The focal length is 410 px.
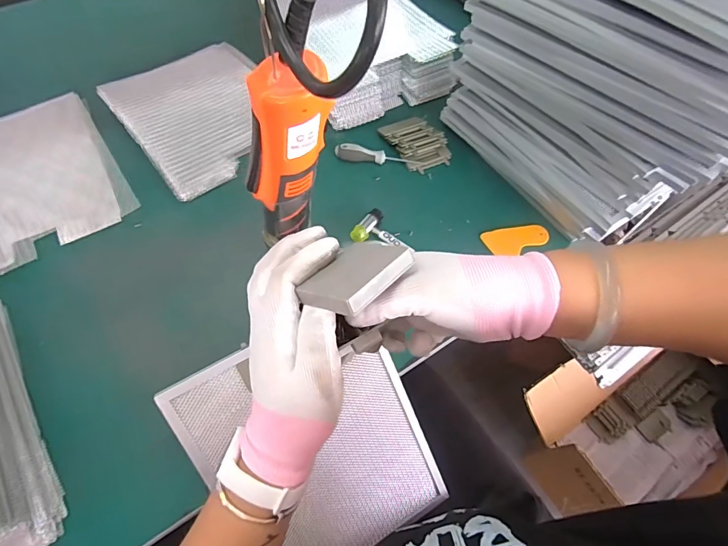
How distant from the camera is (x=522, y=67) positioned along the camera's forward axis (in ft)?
1.798

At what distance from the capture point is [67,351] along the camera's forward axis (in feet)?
1.879

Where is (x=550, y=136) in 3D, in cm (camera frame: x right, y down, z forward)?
(26.9, -19.7, 59.9)

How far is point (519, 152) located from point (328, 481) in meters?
0.561

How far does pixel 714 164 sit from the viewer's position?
44.5cm

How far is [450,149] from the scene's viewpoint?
0.748 m

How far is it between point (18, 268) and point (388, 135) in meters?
0.620

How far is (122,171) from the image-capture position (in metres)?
0.690

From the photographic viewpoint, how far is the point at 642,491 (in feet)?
2.882

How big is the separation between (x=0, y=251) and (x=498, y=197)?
2.567 ft

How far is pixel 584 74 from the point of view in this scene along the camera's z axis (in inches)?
19.19

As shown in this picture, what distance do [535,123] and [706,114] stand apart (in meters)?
0.222

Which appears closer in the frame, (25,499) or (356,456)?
(25,499)

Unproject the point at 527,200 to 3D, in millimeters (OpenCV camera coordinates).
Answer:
(273, -121, 693)

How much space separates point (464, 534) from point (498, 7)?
21.83 inches

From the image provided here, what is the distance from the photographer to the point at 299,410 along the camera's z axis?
0.845ft

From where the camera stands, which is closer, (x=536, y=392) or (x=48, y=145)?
(x=48, y=145)

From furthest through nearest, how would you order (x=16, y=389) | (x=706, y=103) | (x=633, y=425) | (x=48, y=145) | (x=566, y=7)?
1. (x=633, y=425)
2. (x=48, y=145)
3. (x=16, y=389)
4. (x=566, y=7)
5. (x=706, y=103)

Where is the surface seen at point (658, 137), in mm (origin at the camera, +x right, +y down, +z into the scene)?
(331, -153, 467)

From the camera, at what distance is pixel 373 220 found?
2.132 ft

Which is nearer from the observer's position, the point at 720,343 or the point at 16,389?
the point at 720,343

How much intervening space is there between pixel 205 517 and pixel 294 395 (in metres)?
0.119

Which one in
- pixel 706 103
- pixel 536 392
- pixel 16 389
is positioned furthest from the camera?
pixel 536 392
